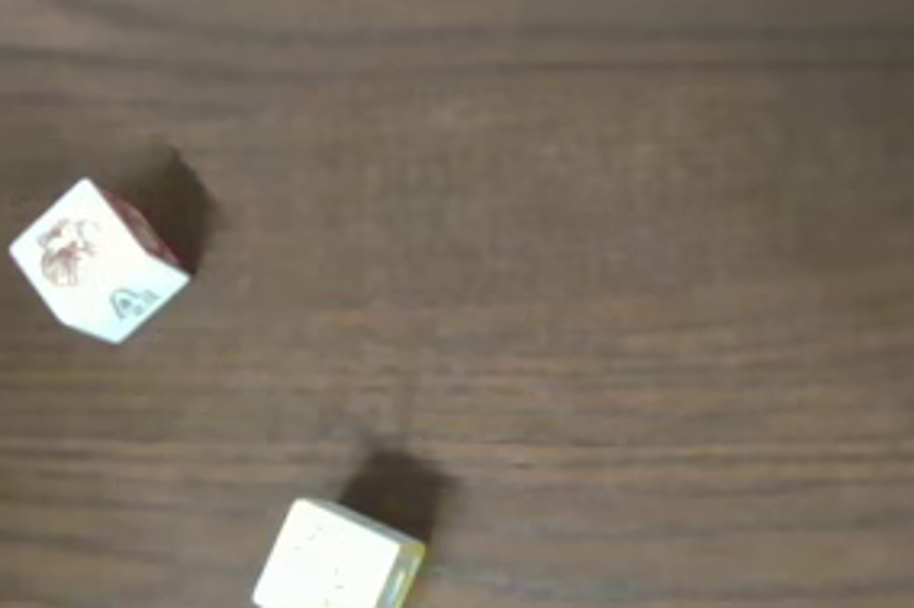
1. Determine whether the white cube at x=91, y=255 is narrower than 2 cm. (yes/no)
No.
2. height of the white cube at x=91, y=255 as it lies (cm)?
3.0 cm.
